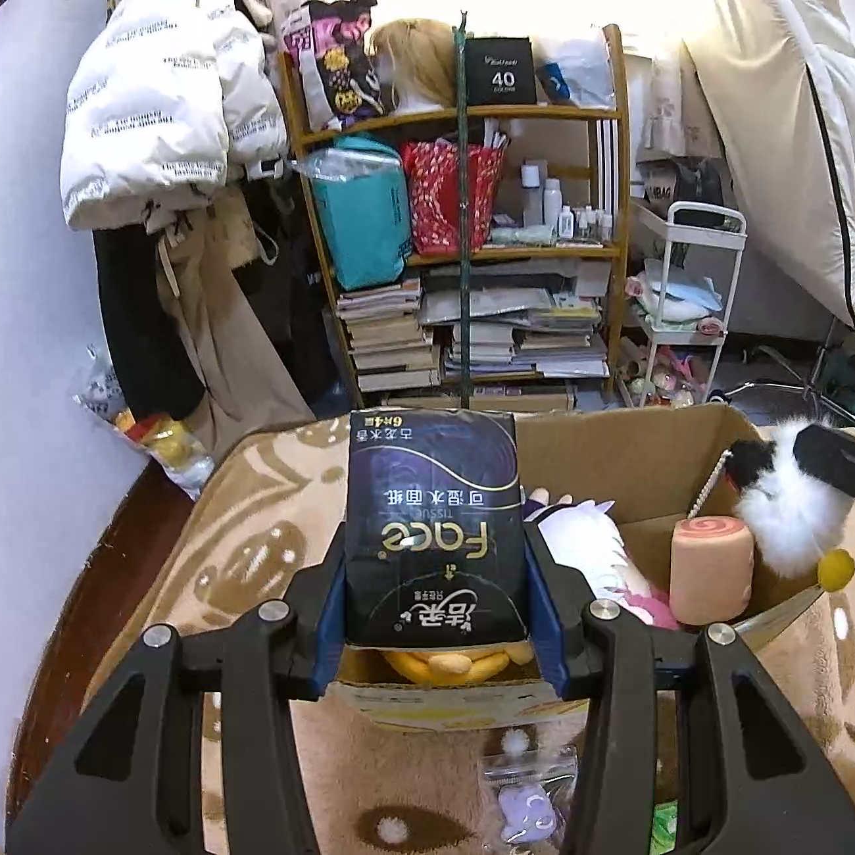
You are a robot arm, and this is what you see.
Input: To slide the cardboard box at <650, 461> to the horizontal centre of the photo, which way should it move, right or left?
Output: left
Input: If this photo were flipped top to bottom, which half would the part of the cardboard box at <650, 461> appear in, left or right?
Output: right
